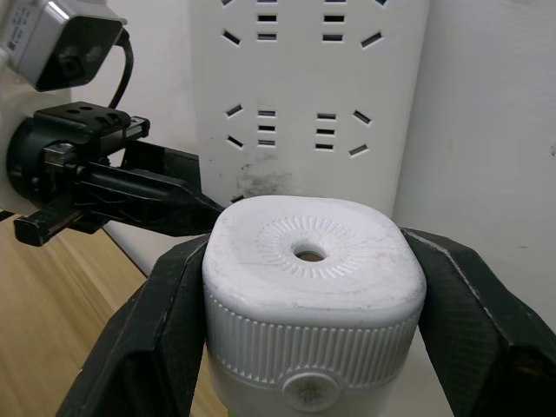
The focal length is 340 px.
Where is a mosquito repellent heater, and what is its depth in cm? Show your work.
Position in the image: (313, 286)
Endpoints: (205, 303), (423, 303)
Apparent size = 423 - 205 = 218 px
Physical size ≈ 4.9 cm
Distance from the camera = focal length · physical size / apparent size = 340 · 4.9 / 218 = 7.6 cm
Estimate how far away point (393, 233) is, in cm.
9.4
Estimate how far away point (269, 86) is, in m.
0.119
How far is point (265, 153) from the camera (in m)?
0.130
